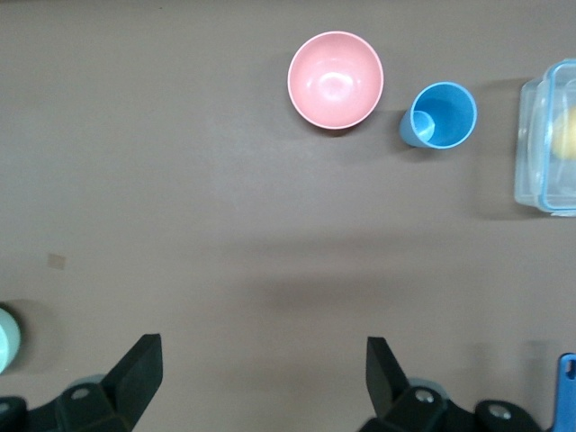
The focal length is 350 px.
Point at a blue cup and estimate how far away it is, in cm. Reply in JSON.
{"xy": [441, 116], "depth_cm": 50.8}
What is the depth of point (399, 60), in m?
0.533
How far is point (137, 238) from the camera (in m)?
0.574
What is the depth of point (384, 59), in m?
0.534
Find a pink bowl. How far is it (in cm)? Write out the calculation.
Pixel: (335, 80)
Opposite edges: (335, 31), (335, 130)
Size in the image = 130 − 31 = 99 px
Real size ≈ 13.5 cm
Depth = focal length × real size / size in the image = 350 × 13.5 / 99 = 47.7 cm
